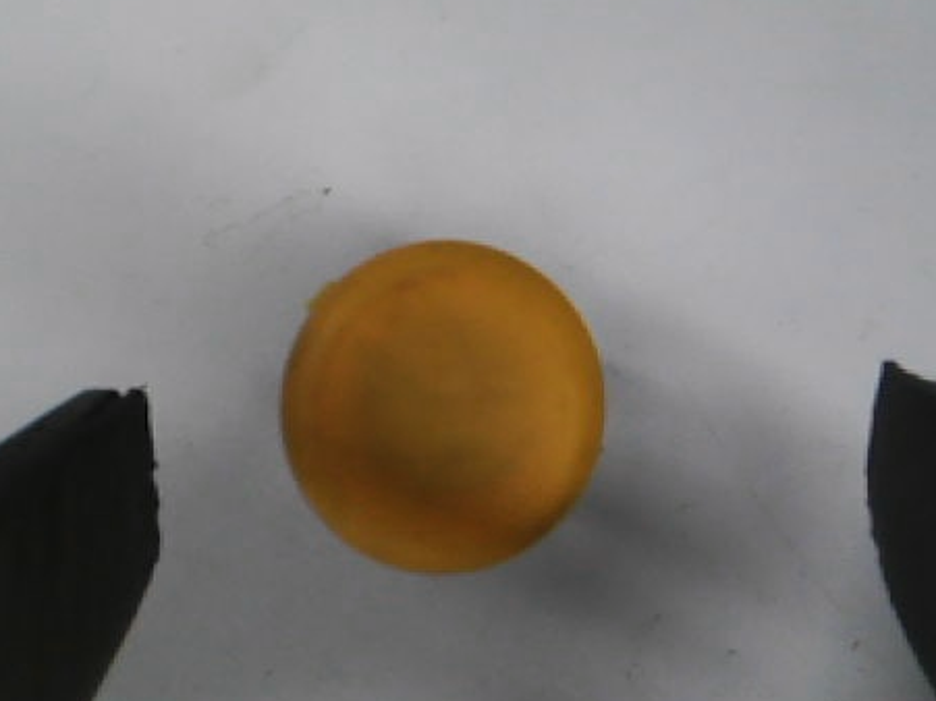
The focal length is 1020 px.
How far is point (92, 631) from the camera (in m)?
0.087
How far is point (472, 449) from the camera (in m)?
0.119
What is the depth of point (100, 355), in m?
0.188
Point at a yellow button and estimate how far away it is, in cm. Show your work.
Position in the image: (447, 388)
Opposite edges: (443, 241), (443, 569)
Apparent span = 569 − 241 = 328 px
Real span ≈ 3.8 cm
Depth = focal length × real span ÷ apparent span = 1020 × 3.8 ÷ 328 = 11.8 cm
